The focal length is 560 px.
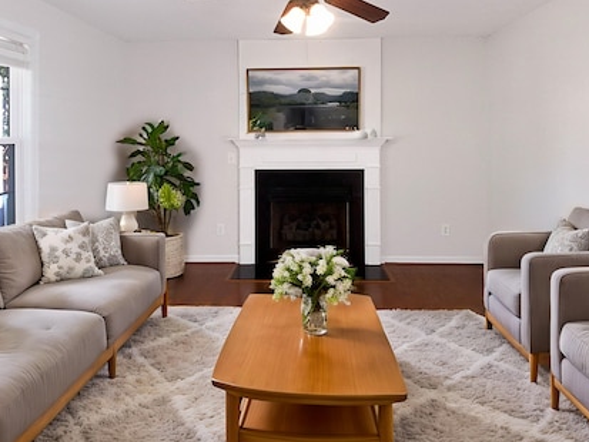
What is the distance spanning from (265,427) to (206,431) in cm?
50

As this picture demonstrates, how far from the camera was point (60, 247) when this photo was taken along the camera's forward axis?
12.0ft

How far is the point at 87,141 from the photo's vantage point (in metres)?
5.27

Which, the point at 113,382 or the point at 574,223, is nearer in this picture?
the point at 113,382

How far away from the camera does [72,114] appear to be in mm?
4901

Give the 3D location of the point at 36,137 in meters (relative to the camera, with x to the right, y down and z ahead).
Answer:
(-1.98, -0.64, 4.29)

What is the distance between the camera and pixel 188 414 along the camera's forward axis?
111 inches

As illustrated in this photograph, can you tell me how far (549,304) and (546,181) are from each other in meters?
1.95

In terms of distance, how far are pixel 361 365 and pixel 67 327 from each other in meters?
1.46

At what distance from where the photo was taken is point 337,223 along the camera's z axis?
6.19 m

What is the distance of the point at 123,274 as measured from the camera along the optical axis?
12.5 ft

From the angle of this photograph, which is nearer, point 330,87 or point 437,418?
point 437,418

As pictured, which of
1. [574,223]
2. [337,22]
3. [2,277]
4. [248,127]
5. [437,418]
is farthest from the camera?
[248,127]

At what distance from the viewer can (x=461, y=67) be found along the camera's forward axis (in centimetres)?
600

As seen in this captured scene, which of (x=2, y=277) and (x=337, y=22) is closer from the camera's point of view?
(x=2, y=277)

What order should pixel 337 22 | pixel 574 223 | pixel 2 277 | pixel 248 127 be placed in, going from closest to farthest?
pixel 2 277 < pixel 574 223 < pixel 337 22 < pixel 248 127

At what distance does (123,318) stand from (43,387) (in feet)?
3.11

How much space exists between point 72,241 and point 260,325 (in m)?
1.59

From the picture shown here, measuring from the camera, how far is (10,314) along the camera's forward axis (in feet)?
9.70

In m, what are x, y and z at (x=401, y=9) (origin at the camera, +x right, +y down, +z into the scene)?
(0.91, -1.81, 4.71)

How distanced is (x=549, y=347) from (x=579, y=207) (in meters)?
1.43

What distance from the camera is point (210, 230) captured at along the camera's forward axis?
248 inches

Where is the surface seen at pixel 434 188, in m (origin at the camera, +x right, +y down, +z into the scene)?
(1.54, -0.36, 6.15)
